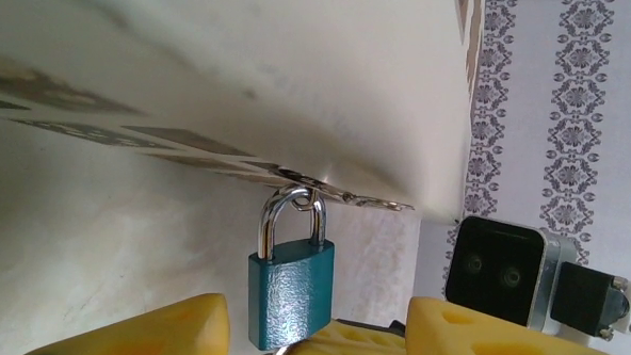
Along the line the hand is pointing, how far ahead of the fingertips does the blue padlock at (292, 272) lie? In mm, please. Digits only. 14
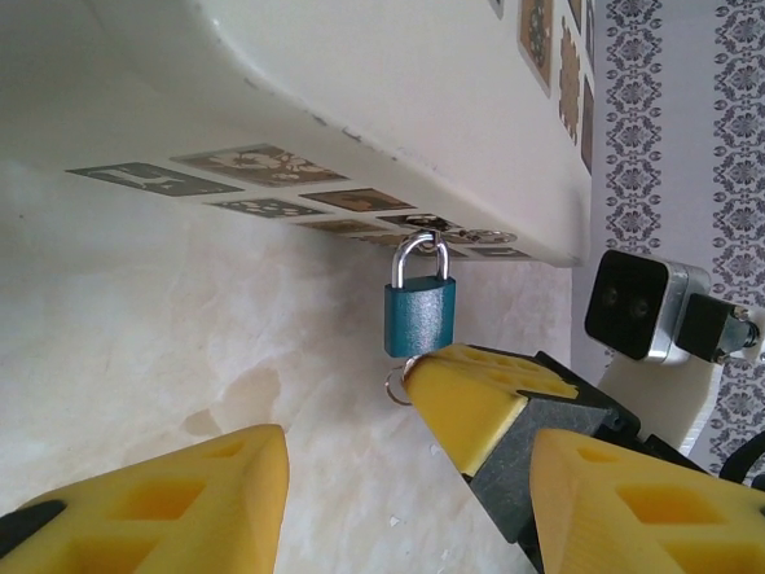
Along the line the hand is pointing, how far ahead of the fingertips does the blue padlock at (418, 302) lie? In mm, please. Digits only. 76
